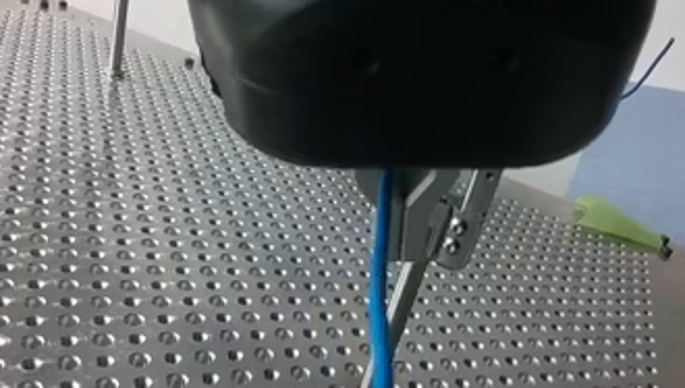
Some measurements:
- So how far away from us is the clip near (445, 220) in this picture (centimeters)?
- 19.8cm.
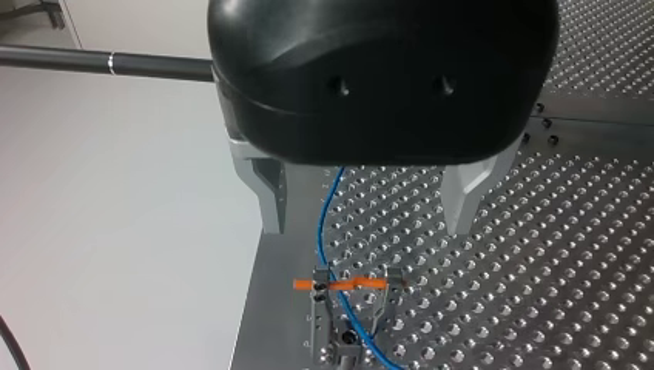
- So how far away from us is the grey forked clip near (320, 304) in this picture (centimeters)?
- 17.2cm.
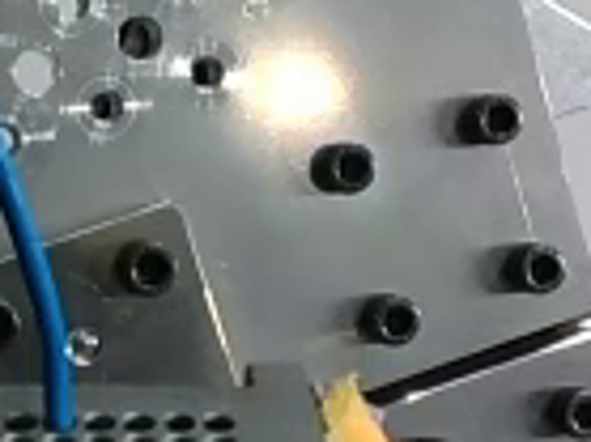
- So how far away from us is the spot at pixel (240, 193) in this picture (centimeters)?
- 24.1cm.
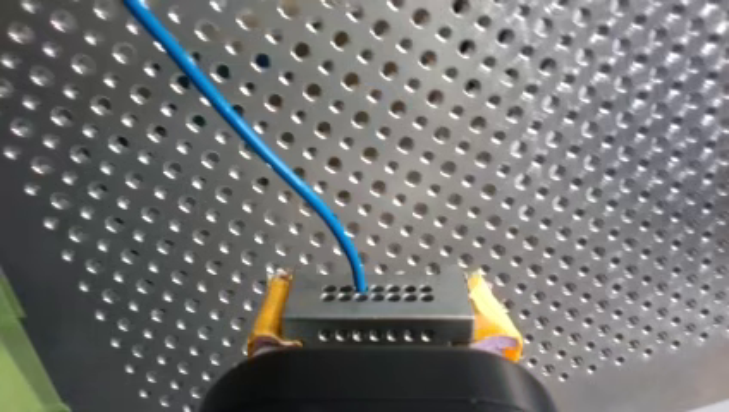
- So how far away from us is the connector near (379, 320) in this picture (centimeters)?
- 10.8cm.
